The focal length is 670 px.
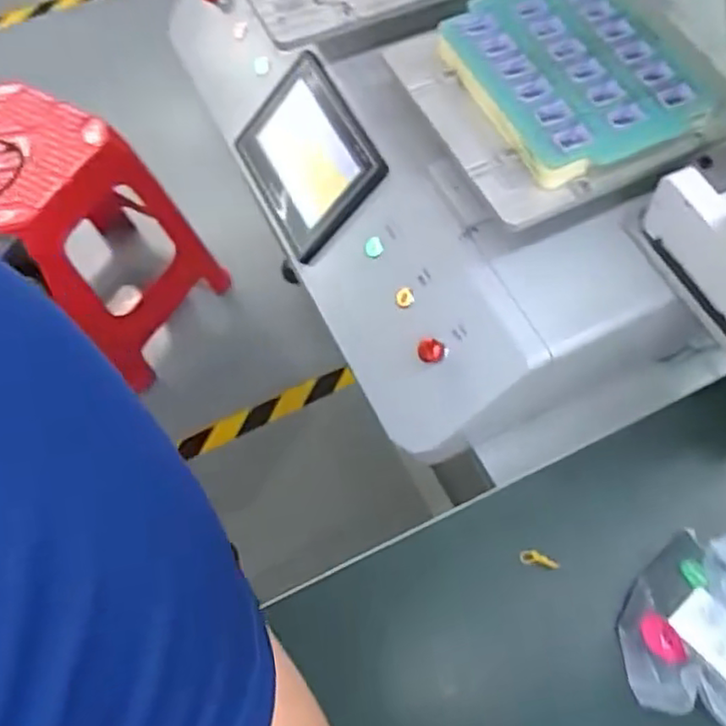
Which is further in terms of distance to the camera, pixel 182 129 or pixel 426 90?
pixel 182 129

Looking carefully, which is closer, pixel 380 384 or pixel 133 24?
pixel 380 384

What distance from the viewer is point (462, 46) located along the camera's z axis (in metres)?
0.64

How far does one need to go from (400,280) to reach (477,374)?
13.3 centimetres

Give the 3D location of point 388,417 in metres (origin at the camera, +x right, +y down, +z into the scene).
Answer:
(0.030, 0.056, 0.656)

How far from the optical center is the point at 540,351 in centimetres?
58.5

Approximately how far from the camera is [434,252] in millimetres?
663

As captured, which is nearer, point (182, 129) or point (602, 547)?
point (602, 547)

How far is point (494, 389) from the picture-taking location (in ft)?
1.98

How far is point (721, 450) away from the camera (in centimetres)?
59.0

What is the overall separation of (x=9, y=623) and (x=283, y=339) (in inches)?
57.74

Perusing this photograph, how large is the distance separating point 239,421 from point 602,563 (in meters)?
0.98

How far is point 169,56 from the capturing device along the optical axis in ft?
8.30

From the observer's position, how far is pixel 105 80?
2.67 metres

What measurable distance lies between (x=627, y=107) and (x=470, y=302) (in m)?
0.22

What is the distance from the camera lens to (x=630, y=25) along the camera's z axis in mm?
630

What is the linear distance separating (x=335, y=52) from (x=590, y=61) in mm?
293

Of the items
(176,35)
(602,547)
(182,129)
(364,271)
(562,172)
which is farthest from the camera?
(182,129)

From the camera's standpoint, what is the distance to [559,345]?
59.1cm

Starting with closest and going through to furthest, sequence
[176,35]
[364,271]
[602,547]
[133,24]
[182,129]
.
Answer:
[602,547], [364,271], [176,35], [133,24], [182,129]

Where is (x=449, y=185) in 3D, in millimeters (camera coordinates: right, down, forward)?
(91, -172, 667)

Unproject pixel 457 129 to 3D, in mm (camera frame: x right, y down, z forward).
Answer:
(91, -211, 620)

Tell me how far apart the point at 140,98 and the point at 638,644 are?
106.26 inches
